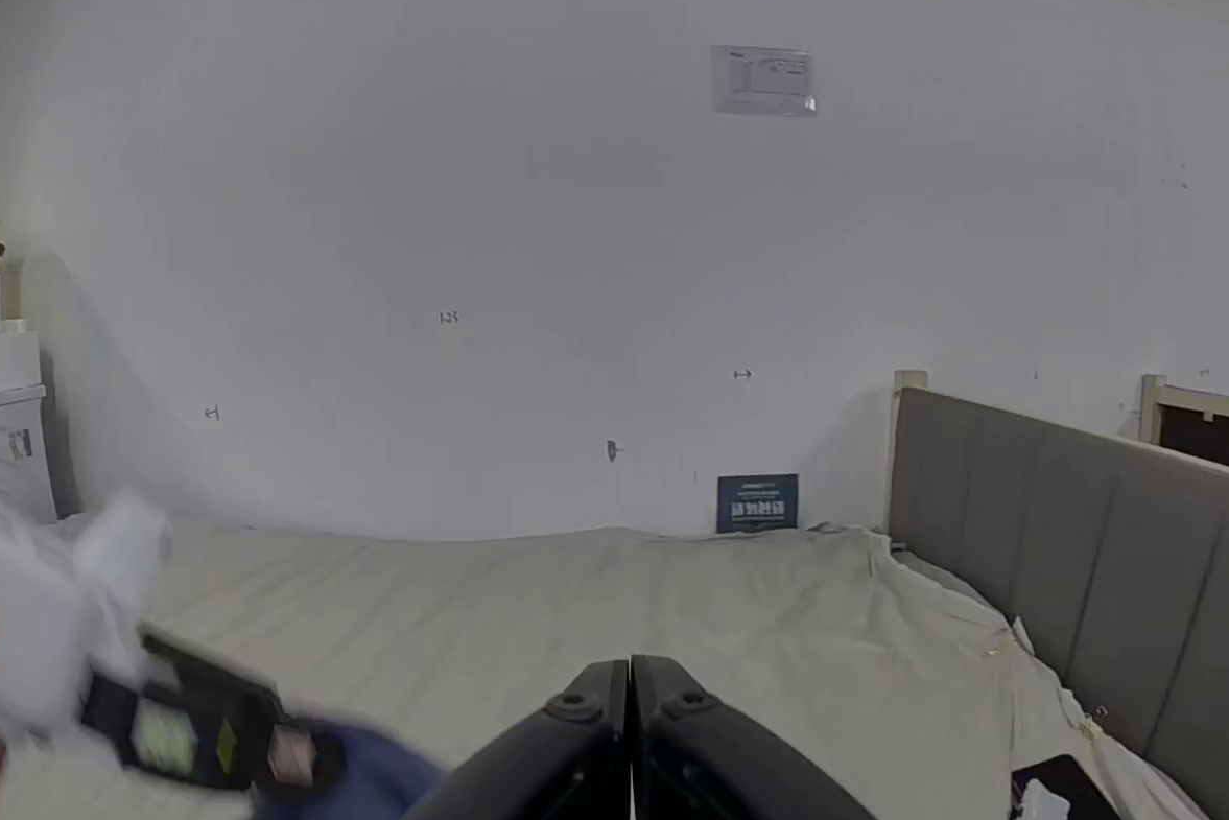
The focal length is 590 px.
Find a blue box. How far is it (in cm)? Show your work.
Location: (749, 501)
Edge pixels: (718, 505), (798, 502)
Apparent size = √((798 - 718)² + (505 - 502)²) = 80 px
Physical size ≈ 17.9 cm
Distance = focal length × physical size / apparent size = 590 × 17.9 / 80 = 132.0 cm
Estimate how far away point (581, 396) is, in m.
1.225
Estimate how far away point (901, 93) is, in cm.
114.7
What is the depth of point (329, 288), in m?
1.183
